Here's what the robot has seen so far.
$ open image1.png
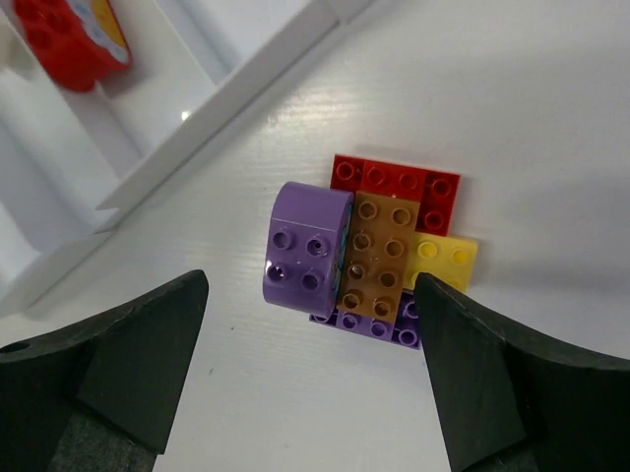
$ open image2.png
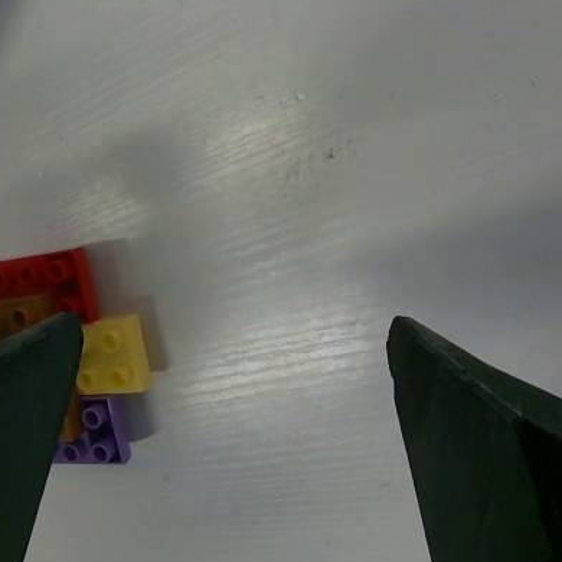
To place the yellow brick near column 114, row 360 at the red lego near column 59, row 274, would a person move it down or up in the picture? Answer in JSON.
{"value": "up"}
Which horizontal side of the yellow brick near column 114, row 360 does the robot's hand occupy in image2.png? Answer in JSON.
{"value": "right"}
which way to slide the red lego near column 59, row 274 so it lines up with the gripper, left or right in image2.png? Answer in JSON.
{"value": "right"}
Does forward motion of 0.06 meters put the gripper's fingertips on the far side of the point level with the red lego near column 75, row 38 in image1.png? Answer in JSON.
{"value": false}
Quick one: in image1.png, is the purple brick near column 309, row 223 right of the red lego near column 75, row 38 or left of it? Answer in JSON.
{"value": "right"}
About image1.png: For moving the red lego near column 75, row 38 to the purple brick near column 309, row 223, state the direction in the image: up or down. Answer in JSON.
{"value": "down"}
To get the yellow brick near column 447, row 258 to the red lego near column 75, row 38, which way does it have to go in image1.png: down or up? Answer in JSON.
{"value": "up"}
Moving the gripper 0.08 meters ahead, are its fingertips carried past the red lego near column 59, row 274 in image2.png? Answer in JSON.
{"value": true}
